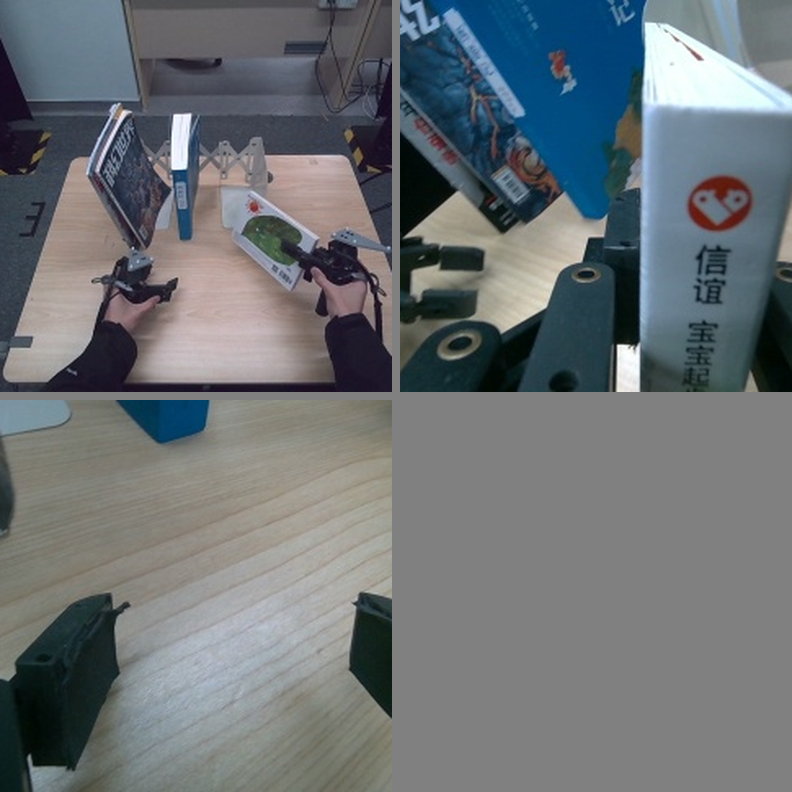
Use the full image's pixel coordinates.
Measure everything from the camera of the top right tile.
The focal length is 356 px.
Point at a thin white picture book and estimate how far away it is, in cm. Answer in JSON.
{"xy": [717, 245], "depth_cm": 5.1}
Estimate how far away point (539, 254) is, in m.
0.347
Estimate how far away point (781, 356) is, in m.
0.066
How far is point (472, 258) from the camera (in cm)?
34.7
